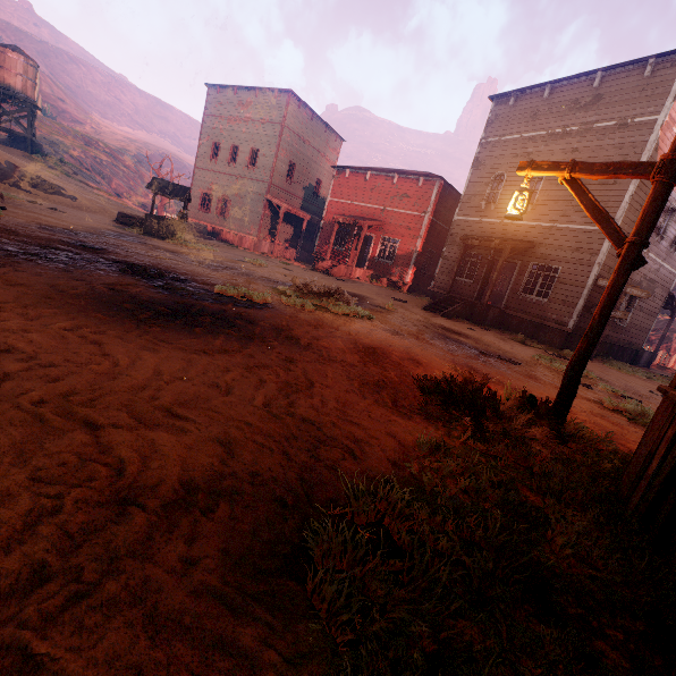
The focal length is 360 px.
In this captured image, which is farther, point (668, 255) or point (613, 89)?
point (668, 255)

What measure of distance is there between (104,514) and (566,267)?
17.6 m

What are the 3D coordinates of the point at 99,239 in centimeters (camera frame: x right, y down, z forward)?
(-629, -258, 958)

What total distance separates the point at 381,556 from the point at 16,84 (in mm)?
38371

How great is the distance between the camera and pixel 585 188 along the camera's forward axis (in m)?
4.32

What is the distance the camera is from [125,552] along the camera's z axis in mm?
1338

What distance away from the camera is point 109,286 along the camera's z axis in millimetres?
5168

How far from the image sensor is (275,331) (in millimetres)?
5293

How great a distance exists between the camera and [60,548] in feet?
4.23

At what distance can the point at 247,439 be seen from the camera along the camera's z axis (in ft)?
7.58

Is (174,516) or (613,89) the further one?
(613,89)

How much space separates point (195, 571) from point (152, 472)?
2.07 feet

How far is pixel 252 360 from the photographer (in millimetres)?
3841

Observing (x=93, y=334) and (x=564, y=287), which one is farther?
(x=564, y=287)

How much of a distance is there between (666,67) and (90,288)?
19445 millimetres

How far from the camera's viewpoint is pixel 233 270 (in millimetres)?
10756

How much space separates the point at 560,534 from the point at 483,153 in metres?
21.3

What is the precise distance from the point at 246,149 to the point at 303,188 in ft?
16.9

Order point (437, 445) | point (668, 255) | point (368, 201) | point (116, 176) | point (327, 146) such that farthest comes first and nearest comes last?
point (116, 176) → point (327, 146) → point (368, 201) → point (668, 255) → point (437, 445)

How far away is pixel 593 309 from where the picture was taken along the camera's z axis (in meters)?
14.1

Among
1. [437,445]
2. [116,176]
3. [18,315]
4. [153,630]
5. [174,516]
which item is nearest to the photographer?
[153,630]

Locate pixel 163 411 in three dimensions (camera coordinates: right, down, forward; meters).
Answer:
(-1.15, 0.48, 2.38)

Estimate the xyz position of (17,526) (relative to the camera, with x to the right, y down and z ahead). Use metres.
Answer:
(-1.18, 0.70, 1.32)
